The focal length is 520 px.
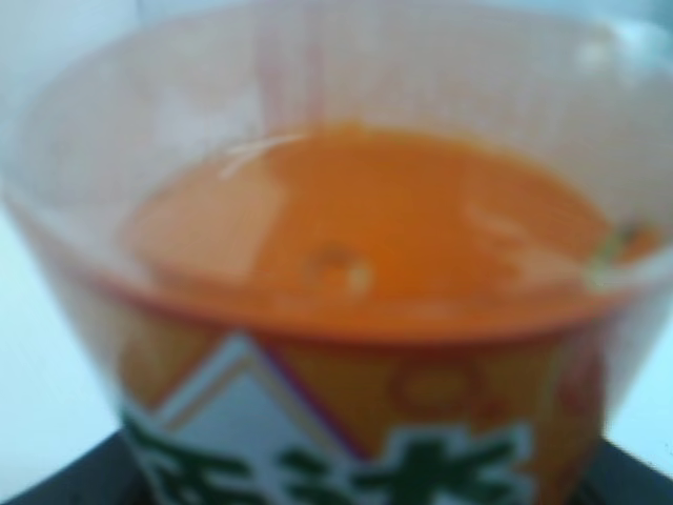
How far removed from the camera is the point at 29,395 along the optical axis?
0.658ft

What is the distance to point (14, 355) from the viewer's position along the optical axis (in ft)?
0.707

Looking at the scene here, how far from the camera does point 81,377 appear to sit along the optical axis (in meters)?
0.204

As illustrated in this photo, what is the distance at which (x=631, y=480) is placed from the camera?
70mm

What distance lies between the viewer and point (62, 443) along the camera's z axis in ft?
0.609

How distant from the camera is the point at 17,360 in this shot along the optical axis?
0.213m

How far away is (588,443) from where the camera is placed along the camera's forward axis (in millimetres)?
83

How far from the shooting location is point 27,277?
0.248m

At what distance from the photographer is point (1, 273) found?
253mm

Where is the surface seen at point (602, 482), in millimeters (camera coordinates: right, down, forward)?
(35, 33, 69)
